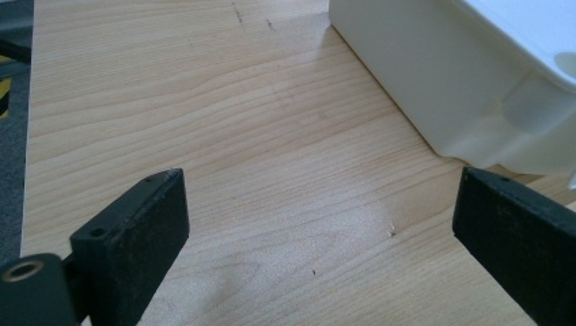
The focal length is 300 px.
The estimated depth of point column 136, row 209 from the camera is 7.0 cm.
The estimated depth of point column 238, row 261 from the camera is 13.6 cm.
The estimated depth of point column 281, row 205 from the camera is 15.1 cm.
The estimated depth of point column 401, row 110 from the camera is 18.9 cm.
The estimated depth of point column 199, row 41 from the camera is 21.9 cm.
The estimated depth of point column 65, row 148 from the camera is 16.5 cm.
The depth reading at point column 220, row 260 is 13.6 cm.
